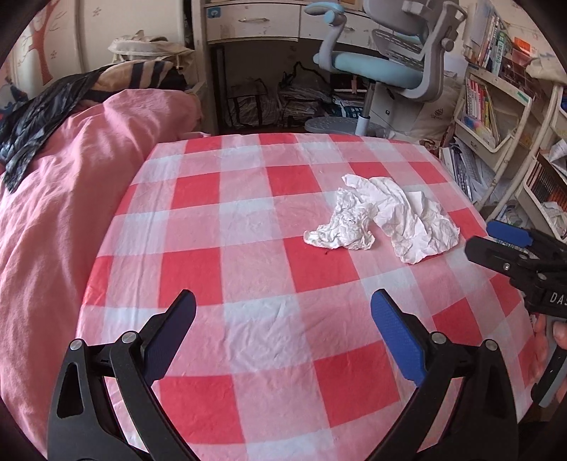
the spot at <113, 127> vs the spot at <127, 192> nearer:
The spot at <127, 192>.
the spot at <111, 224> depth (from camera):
191 millimetres.
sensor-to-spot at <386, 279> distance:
172 millimetres.
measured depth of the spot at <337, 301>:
160 millimetres.
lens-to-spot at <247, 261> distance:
180 millimetres.
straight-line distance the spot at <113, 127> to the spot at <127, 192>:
190 millimetres.
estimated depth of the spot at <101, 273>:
154 millimetres.
